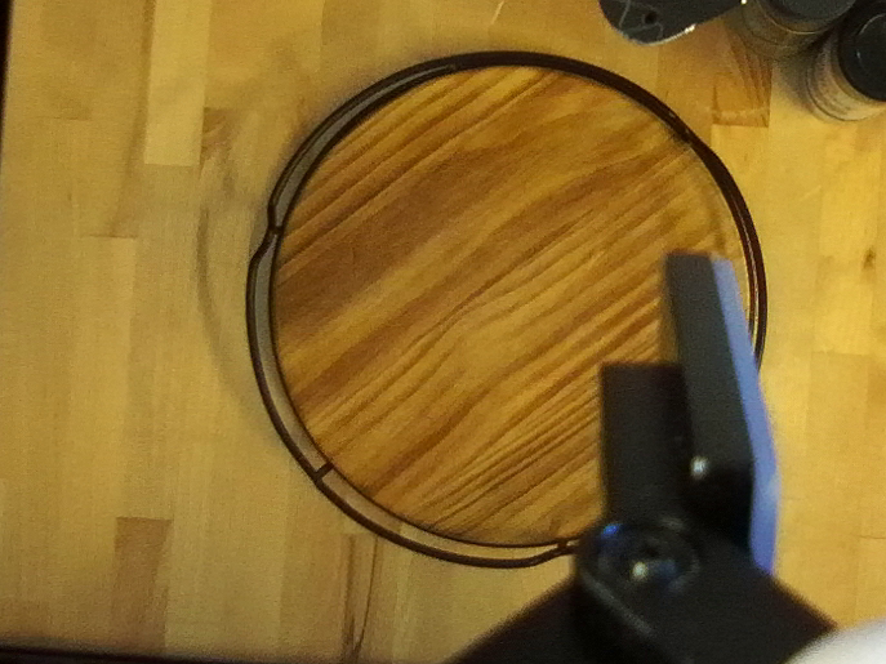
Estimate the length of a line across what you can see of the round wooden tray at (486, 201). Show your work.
Physical size: about 24.5 cm
Edges: (312, 478), (661, 103)
Apparent size = sqrt((661 - 312)^2 + (478 - 103)^2) = 512 px
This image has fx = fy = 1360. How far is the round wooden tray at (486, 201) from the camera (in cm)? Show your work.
Depth = focal length * physical size / apparent size = 1360 * 24.5 / 512 = 65.1 cm
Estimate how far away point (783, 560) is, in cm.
66.6
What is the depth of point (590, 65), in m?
0.654
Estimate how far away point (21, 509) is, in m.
0.674
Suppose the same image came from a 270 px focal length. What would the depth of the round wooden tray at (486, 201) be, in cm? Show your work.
Depth = focal length * physical size / apparent size = 270 * 24.5 / 512 = 12.9 cm
